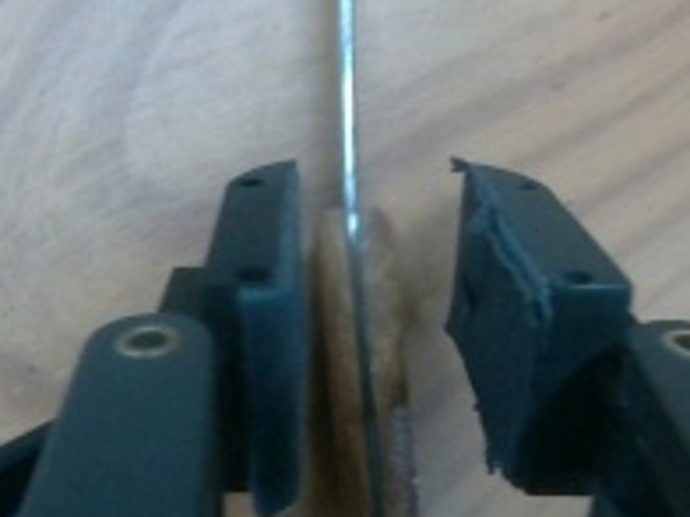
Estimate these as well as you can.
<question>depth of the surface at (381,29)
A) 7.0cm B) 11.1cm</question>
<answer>B) 11.1cm</answer>
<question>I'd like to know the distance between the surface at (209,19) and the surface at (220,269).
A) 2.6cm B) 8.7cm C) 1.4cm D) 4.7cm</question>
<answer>D) 4.7cm</answer>
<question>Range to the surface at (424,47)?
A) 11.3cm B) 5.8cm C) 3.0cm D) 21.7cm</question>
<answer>A) 11.3cm</answer>
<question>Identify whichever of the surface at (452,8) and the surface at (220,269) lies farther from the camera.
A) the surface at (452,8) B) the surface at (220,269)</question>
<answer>A) the surface at (452,8)</answer>
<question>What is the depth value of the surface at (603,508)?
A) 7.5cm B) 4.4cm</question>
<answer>A) 7.5cm</answer>
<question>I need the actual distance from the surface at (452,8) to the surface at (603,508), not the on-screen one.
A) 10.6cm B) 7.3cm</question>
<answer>B) 7.3cm</answer>
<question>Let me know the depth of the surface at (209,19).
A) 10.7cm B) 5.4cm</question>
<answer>A) 10.7cm</answer>
